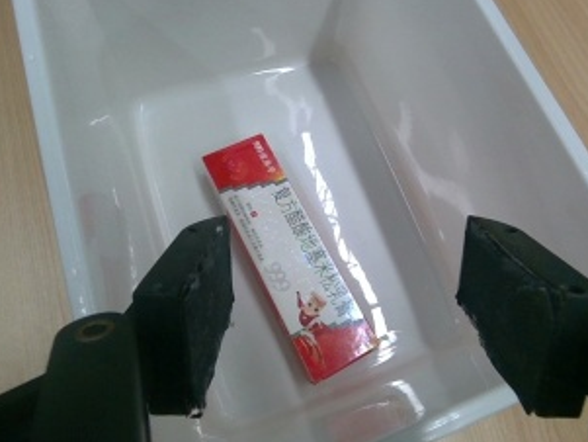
<question>How far is point (65, 73) away from the carton at (294, 255) (millimeters)? No need to be exact.</question>
<answer>136 mm or so.</answer>
<question>Quick check: how far is point (520, 192) from point (581, 49) (millimeters)? No need to be exact.</question>
<answer>Estimated: 241 mm.</answer>
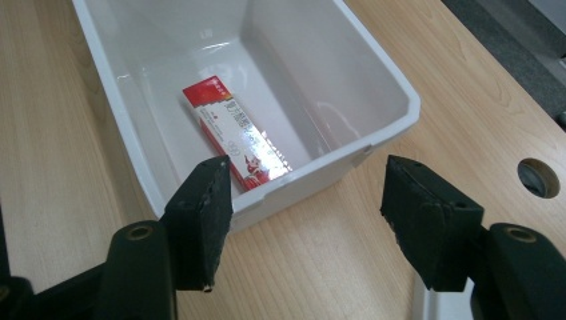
<question>How far is the red-and-white box at (235, 131) away from point (529, 224) (millimeters)? No need to be exact.</question>
<answer>327 mm or so.</answer>
<question>Quick check: how far is point (391, 94) from point (507, 46) (millimeters)? No need to be exact.</question>
<answer>Estimated: 1704 mm.</answer>
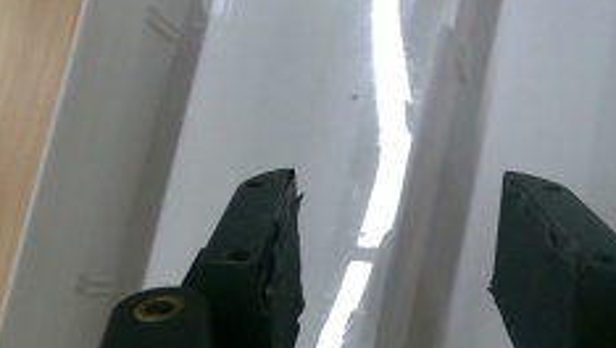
<question>How far is point (275, 38) away from point (43, 117) (millimeters)? No need to be exact.</question>
<answer>193 mm or so.</answer>
<question>Quick check: how far is point (222, 275) from point (614, 1) (millimeters)? No need to be exact.</question>
<answer>Estimated: 129 mm.</answer>
